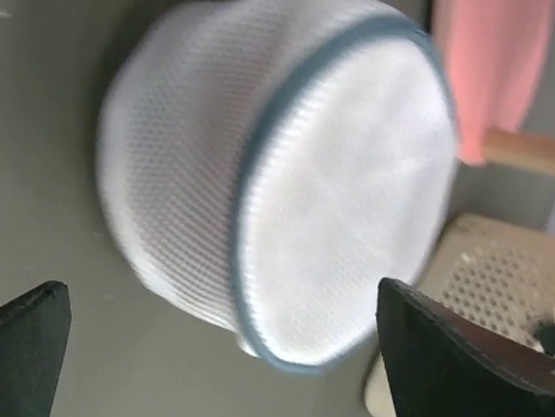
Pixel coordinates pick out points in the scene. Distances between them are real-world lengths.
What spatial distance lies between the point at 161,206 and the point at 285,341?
0.079 meters

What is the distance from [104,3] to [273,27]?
94mm

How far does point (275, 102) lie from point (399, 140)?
9.7 cm

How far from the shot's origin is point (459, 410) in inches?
3.92

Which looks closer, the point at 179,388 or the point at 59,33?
the point at 59,33

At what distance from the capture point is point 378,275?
0.292 meters

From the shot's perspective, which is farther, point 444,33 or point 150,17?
point 444,33

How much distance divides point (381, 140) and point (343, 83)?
5.1 centimetres

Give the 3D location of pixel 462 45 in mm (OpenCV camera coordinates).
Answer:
(144, -128, 451)

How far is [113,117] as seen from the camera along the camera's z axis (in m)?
0.244

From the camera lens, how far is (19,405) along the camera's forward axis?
10.7 cm

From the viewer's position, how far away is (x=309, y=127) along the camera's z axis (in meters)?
0.217

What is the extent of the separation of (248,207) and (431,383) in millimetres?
103

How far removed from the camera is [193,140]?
223 millimetres

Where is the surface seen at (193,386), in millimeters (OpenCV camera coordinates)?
(-59, 125, 380)

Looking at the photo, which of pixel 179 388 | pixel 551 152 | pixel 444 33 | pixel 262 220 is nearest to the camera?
pixel 262 220

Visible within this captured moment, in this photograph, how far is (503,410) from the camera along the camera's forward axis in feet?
0.278

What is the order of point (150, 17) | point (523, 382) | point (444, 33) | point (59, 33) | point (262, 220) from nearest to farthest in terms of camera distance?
point (523, 382)
point (262, 220)
point (59, 33)
point (150, 17)
point (444, 33)

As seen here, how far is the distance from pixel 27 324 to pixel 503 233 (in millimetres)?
518

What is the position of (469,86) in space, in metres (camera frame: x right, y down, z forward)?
(0.159, -0.101, 0.479)

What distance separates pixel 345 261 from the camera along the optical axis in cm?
26.9

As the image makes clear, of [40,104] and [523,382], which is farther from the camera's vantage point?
[40,104]

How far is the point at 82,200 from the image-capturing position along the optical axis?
27.6cm
